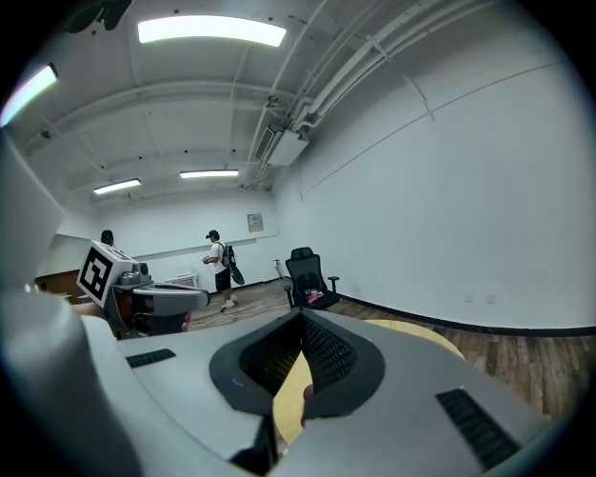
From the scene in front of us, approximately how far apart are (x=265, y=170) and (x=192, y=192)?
2.298 metres

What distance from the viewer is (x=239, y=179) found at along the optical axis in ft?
12.427

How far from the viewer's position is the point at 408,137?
43.67 inches

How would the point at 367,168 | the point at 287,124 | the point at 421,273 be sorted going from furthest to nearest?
the point at 287,124 > the point at 367,168 > the point at 421,273

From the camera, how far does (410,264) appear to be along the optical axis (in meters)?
1.329

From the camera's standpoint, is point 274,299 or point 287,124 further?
point 274,299

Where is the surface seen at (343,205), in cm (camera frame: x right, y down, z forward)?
(69.8, -51.7, 213.2)

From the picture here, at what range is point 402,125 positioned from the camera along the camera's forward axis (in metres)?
1.126

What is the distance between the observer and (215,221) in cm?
386.1

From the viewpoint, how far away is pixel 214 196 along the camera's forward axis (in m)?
3.887

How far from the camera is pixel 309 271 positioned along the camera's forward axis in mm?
2049

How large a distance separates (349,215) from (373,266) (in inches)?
31.41

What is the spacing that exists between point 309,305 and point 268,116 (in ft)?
9.926

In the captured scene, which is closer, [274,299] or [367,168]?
[367,168]

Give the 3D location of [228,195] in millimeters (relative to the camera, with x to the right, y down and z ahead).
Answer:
(-2142, -1315, 4068)

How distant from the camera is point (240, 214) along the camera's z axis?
4.202 metres

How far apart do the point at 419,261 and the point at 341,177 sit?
157.7cm

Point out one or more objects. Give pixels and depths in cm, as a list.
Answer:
- yellow tabletop [421,332]: 38.2 cm
